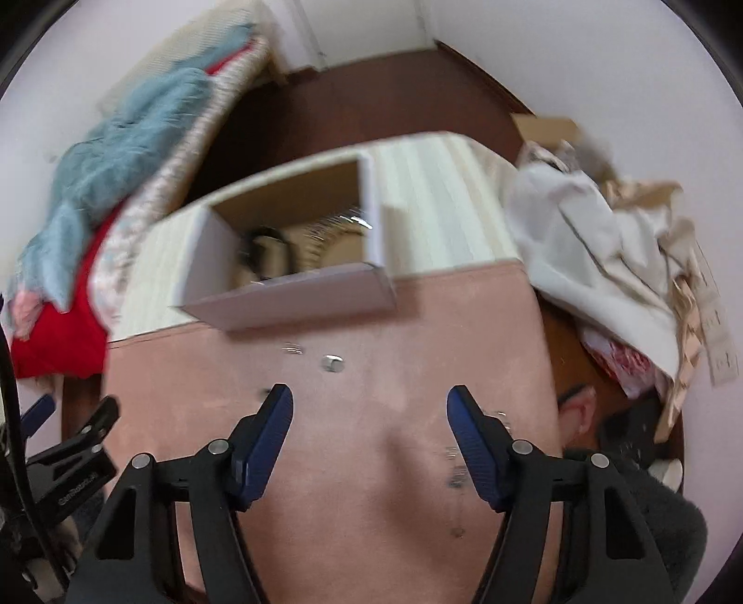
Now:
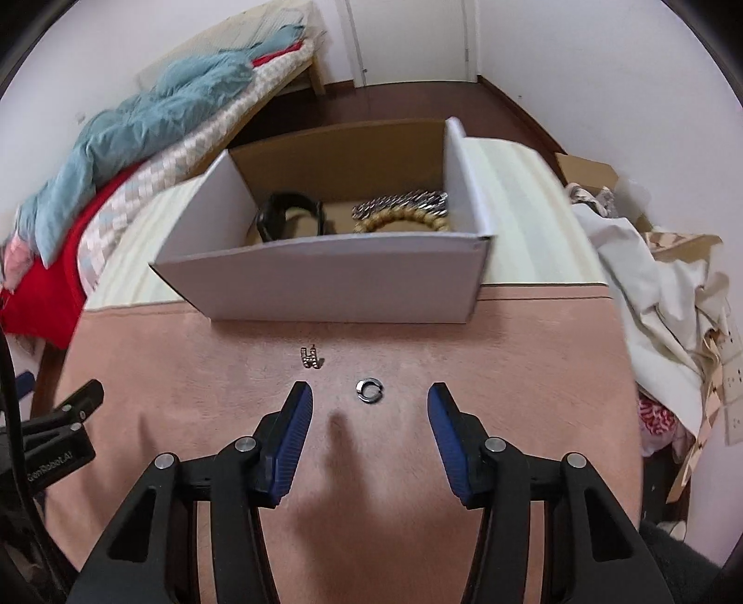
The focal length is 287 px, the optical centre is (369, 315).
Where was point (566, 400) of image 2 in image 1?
[474, 357]
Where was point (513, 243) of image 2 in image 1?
[431, 236]
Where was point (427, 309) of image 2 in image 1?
[361, 305]
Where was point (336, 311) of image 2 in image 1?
[304, 315]
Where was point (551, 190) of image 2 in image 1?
[474, 178]
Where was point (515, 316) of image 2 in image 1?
[432, 297]
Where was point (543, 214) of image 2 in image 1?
[463, 206]
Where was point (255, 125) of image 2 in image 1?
[224, 128]
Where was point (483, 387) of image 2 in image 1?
[407, 353]
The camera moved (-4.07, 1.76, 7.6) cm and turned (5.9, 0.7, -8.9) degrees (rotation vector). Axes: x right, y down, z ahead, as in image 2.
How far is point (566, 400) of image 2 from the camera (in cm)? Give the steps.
Same point in image 1: (474, 357)
Lens distortion: too large to triangulate
Depth by eye ≈ 12.9 cm
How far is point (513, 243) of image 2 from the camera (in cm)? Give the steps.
Same point in image 1: (431, 236)
Lens distortion: too large to triangulate
Depth by eye ≈ 18.6 cm
